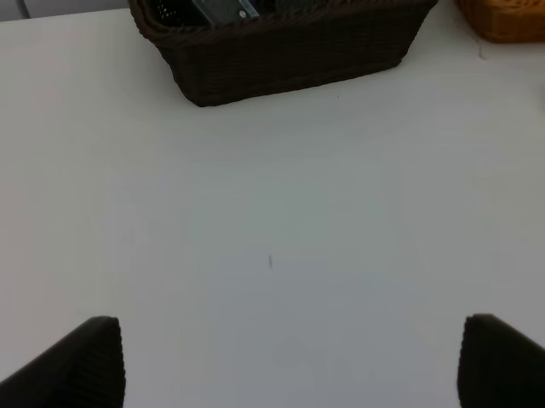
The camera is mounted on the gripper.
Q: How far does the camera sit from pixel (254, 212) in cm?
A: 46.4
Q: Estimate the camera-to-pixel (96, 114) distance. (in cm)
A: 53.4
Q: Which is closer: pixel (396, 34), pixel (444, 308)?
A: pixel (444, 308)
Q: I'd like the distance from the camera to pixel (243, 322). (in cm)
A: 40.2
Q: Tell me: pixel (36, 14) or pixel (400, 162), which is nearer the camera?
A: pixel (400, 162)
